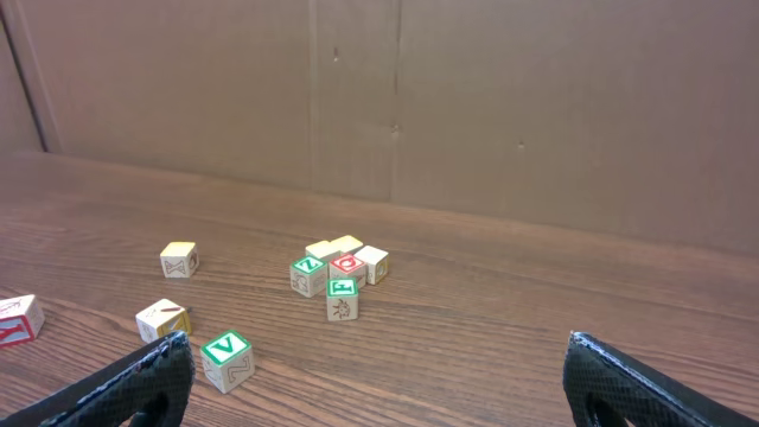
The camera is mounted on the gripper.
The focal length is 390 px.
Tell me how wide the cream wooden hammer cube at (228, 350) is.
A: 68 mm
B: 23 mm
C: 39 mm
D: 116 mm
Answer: C
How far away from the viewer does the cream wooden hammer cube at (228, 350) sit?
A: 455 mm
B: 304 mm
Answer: B
